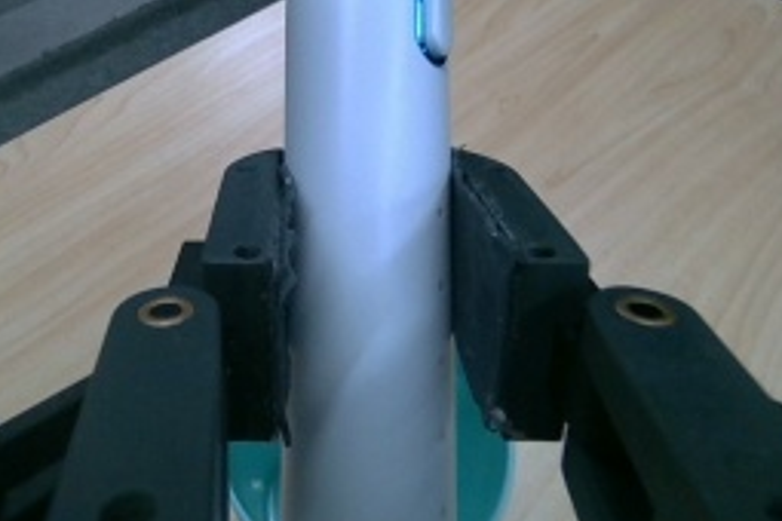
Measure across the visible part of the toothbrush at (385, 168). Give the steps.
Physical span ≈ 2.3 cm
Endpoints: (289, 168), (449, 168)
Span in the image = 449 - 289 = 160 px
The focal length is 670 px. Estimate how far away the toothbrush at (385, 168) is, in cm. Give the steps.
Depth = focal length × physical span / span in the image = 670 × 2.3 / 160 = 9.6 cm
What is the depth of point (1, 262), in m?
0.350
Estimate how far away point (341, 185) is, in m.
0.091
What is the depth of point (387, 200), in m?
0.091
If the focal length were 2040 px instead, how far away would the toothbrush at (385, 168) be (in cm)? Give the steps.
Depth = focal length × physical span / span in the image = 2040 × 2.3 / 160 = 29.3 cm
